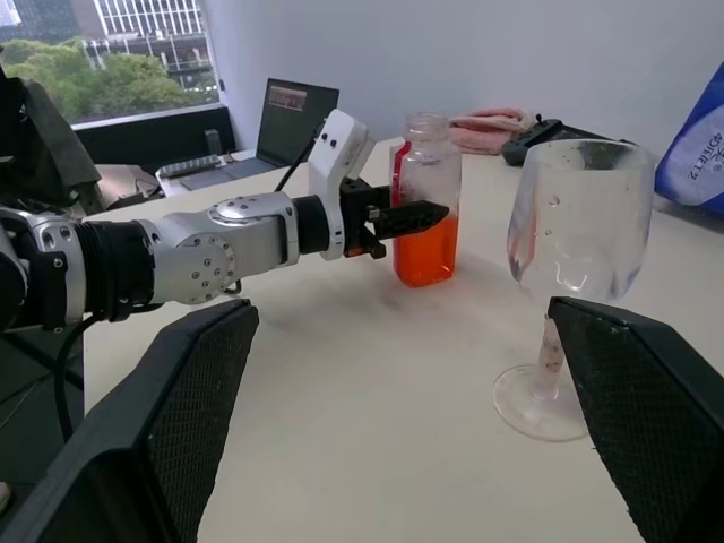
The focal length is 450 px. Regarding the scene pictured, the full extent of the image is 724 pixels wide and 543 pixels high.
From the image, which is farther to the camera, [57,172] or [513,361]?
[57,172]

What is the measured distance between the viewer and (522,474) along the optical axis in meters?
0.26

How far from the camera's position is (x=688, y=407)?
62 mm

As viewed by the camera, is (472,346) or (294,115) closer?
(472,346)

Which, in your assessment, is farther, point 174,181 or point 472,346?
point 174,181

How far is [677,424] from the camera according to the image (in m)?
0.06

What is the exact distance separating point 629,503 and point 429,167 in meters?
0.31

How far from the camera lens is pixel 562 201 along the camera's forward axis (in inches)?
8.51

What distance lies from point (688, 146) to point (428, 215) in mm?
325

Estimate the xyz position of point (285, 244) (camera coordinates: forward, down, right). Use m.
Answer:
(0.342, -0.021, -0.054)

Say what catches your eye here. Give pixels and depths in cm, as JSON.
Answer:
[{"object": "bottle", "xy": [429, 195], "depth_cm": 37.4}, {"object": "drink", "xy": [427, 250], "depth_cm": 40.4}]

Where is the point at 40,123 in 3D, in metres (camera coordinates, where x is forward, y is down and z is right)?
(1.325, -0.445, -0.951)

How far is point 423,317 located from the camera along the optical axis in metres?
0.39

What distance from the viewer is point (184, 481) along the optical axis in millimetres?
67

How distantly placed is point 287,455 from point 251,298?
0.18 metres

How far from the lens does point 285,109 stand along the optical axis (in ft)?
3.33

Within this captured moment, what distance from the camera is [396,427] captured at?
295 mm

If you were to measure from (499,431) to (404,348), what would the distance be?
0.10m
